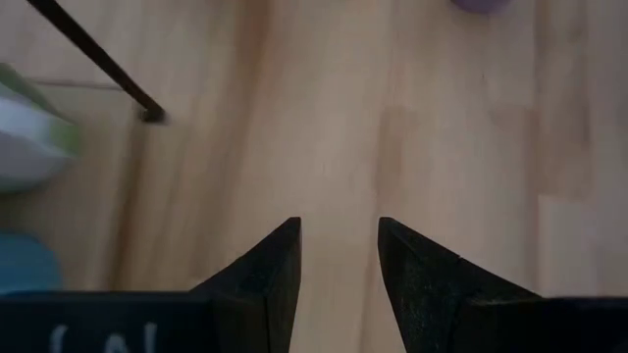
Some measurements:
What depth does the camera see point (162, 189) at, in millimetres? 258
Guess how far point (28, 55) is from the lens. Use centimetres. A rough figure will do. 28
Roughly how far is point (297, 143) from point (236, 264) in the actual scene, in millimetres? 204
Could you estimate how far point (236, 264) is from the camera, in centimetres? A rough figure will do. 7
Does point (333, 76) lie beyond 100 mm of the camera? Yep.
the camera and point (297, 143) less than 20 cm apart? Nope.
